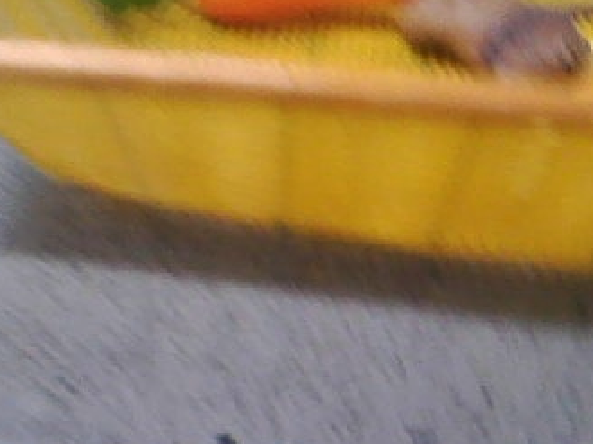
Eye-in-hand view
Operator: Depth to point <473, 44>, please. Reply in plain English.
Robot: Measured from the camera, point <473, 44> is 361 mm away.
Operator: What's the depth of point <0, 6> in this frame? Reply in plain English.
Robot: Point <0, 6> has a depth from the camera of 287 mm.
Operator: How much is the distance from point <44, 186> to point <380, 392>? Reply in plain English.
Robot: The segment joining point <44, 186> and point <380, 392> has a length of 135 mm.
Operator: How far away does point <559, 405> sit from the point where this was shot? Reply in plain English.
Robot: The camera sees point <559, 405> at a depth of 227 mm.
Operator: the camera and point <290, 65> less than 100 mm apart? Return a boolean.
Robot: false
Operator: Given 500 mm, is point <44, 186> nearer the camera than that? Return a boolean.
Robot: true
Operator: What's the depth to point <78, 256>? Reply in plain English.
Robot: Point <78, 256> sits 260 mm from the camera.
